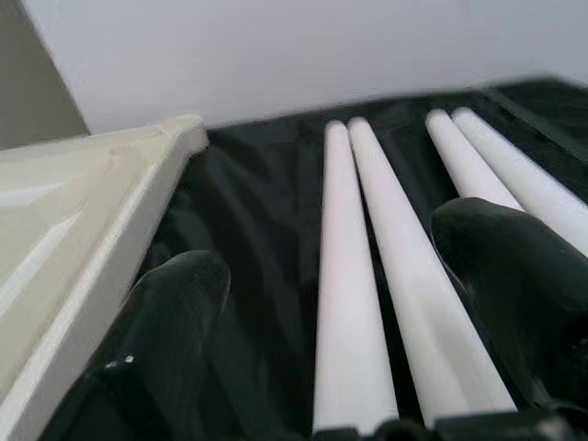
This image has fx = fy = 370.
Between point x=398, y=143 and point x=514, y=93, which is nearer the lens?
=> Point x=398, y=143
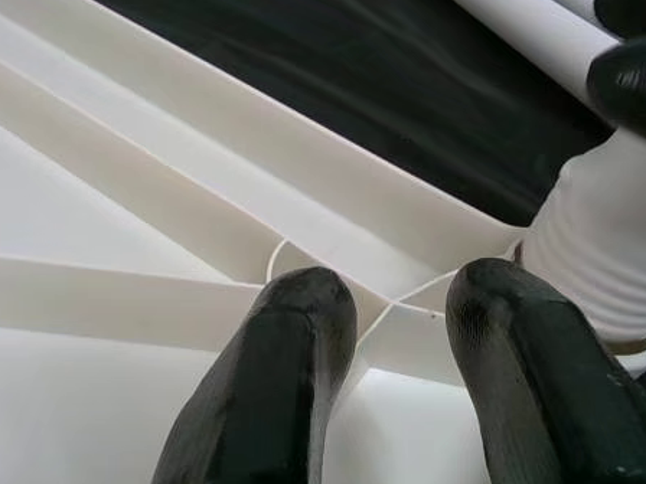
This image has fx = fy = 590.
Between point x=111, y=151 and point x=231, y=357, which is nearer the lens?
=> Point x=231, y=357
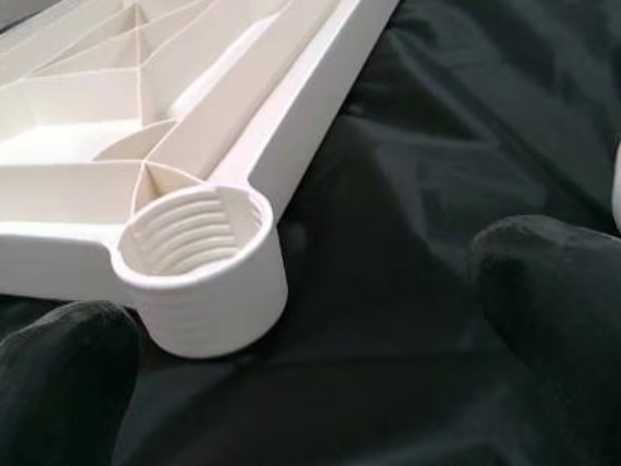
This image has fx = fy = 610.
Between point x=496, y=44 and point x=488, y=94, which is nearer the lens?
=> Point x=488, y=94
